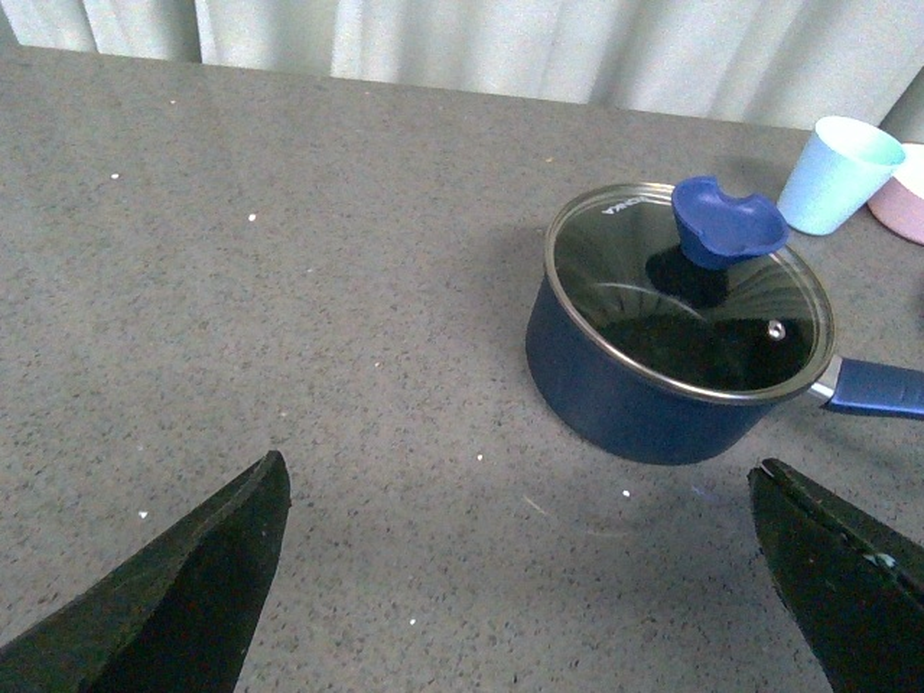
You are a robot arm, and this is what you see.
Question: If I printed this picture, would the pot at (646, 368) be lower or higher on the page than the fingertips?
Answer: higher

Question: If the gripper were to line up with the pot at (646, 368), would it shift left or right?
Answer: right

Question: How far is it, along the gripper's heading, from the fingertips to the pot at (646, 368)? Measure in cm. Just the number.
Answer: 16.2

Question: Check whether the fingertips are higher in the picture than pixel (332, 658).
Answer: yes

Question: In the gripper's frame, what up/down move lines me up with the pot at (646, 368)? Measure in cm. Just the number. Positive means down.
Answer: 7.7

